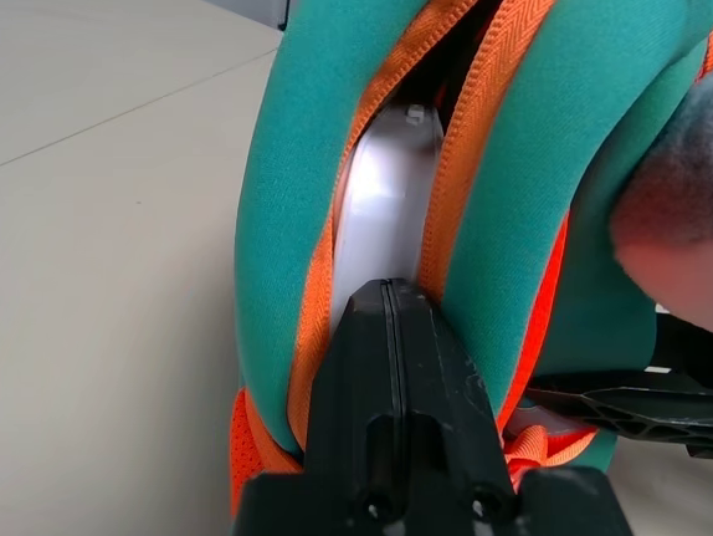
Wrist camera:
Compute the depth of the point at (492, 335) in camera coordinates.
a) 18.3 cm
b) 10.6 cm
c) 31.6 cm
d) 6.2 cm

b)

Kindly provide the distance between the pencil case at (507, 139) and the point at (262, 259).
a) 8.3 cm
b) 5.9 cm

b)

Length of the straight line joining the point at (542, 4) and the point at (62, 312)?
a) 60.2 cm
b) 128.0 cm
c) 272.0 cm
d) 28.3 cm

d)

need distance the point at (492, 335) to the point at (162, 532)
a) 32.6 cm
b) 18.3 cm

b)

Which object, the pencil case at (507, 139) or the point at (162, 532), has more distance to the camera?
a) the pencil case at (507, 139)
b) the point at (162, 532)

b)

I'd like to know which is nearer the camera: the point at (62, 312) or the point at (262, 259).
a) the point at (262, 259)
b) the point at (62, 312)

a)

